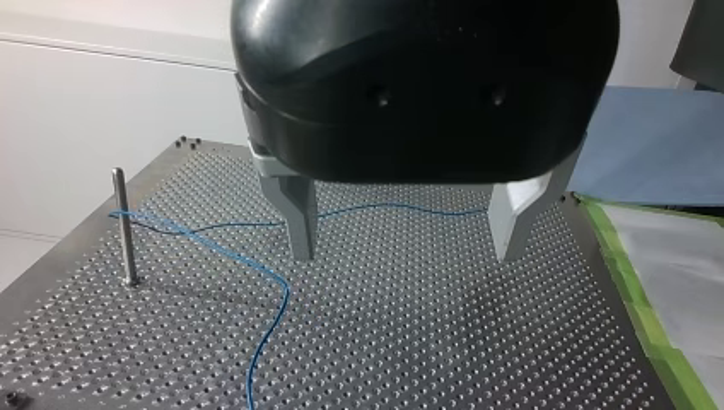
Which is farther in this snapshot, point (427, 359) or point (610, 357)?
point (610, 357)

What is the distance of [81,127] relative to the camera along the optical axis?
62.43 inches

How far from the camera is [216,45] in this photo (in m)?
1.607

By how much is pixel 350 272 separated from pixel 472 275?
179mm

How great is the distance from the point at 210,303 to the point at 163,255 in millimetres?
125

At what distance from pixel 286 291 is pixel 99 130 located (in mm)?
1220

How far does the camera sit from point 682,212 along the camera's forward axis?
3.451 feet

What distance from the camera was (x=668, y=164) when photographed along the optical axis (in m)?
1.149

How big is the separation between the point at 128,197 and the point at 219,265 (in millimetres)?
245

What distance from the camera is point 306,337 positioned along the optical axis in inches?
23.94

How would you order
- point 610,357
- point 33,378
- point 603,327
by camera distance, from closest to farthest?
point 33,378, point 610,357, point 603,327

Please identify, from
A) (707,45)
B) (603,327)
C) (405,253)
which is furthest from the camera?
(707,45)

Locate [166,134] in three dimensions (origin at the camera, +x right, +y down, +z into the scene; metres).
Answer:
(-0.609, -0.264, 1.574)

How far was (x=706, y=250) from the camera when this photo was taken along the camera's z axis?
0.919 m

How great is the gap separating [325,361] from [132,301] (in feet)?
0.811

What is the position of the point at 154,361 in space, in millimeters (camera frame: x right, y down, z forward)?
(-225, 148, 550)

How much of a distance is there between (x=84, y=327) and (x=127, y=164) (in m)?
1.185

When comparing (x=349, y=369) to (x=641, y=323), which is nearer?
(x=349, y=369)

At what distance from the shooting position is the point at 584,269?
812 millimetres

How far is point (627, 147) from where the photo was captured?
120.0cm

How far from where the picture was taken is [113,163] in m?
1.639

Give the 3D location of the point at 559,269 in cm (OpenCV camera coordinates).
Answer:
(29.5, 7.4, 80.2)

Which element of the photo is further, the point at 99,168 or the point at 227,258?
the point at 99,168
